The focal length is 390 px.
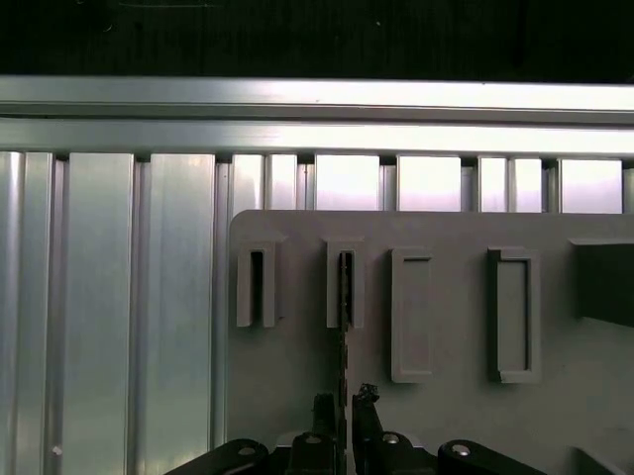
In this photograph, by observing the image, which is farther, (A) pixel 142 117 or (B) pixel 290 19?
(B) pixel 290 19

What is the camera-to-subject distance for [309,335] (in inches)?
7.13

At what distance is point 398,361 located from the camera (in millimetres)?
169

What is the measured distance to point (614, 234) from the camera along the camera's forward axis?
0.184 meters

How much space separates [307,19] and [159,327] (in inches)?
37.95

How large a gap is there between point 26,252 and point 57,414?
0.079 metres

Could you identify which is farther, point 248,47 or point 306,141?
point 248,47

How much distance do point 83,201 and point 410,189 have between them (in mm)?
157

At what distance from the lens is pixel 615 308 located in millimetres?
157

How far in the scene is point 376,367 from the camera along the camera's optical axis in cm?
18.0

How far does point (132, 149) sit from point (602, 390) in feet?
0.820

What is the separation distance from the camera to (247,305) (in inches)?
6.20

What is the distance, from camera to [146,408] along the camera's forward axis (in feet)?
0.606

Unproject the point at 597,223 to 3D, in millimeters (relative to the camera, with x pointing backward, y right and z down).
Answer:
(-185, 134, -9)

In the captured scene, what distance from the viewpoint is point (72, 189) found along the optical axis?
0.187 metres

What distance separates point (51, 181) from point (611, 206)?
273 mm

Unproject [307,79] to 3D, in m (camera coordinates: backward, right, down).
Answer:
(-0.189, -0.004, -0.079)

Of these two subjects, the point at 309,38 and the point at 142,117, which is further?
the point at 309,38

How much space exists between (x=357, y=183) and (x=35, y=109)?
16.0cm

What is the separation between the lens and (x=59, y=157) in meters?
0.190

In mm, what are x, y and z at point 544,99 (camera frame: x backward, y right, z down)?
(-190, 112, -70)
